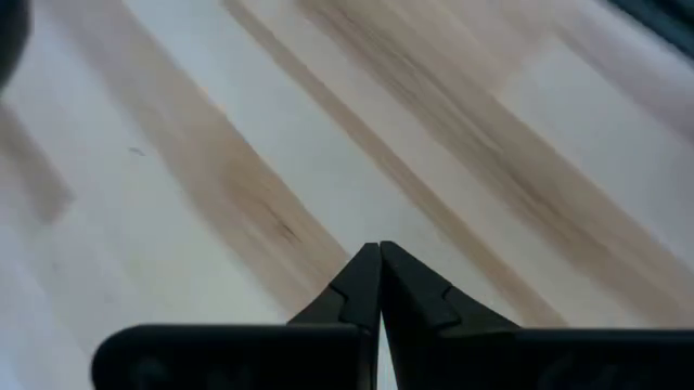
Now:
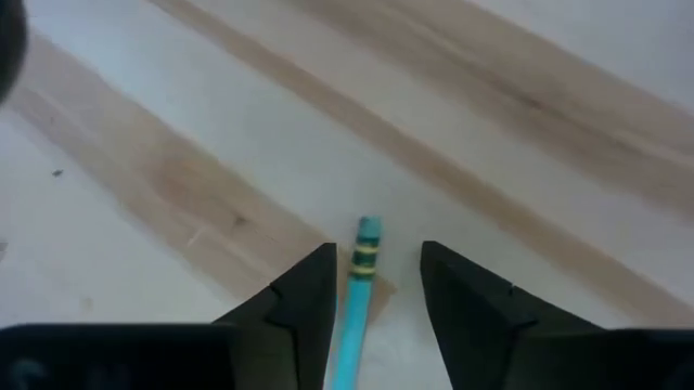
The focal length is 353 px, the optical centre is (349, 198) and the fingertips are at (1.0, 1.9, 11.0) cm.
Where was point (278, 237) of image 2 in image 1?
[308, 245]
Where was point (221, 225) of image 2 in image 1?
[265, 227]
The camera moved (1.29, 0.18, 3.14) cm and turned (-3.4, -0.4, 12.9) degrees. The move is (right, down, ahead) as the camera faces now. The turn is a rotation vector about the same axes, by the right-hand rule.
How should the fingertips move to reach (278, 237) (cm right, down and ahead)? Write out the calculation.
Match in image 1: (308, 245)
Lens distortion: small
Without the rotation = (308, 245) rotated by (3.4, 0.4, -12.9) degrees = (320, 232)
Parallax in x = 320 - 278 = 42 px
Pixels from centre = 320 - 349 = -29 px
Depth = (focal length * move right - pixels from centre * move ahead) / parallax = (353 * 1.29 - (-29) * 3.14) / 42 = (455.37 - (-91.06)) / 42 = 546.43 / 42 = 13.0 cm
Right of the camera = (x - centre x) * depth / focal length = (278 - 349) * 13.0 / 353 = -2.6 cm
Down from the camera = (y - centre y) * depth / focal length = (237 - 198) * 13.0 / 353 = 1.4 cm
From the fingertips = (right, down, depth) - fingertips = (-2.6, 1.4, 13.0) - (1.0, 1.9, 11.0) = (-3.6, -0.5, 2.0) cm
Between the fingers? no
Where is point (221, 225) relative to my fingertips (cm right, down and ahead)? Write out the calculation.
Match in image 1: (265, 227)
Lens distortion: small
Without the rotation = (265, 227) rotated by (3.4, 0.4, -12.9) degrees = (274, 224)
Parallax in x = 274 - 221 = 53 px
Pixels from centre = 274 - 349 = -75 px
Depth = (focal length * move right - pixels from centre * move ahead) / parallax = (353 * 1.29 - (-75) * 3.14) / 53 = (455.37 - (-235.5)) / 53 = 690.87 / 53 = 13.0 cm
Right of the camera = (x - centre x) * depth / focal length = (221 - 349) * 13.0 / 353 = -4.7 cm
Down from the camera = (y - centre y) * depth / focal length = (225 - 198) * 13.0 / 353 = 1.0 cm
From the fingertips = (right, down, depth) - fingertips = (-4.7, 1.0, 13.0) - (1.0, 1.9, 11.0) = (-5.7, -0.9, 2.0) cm
Between the fingers? no
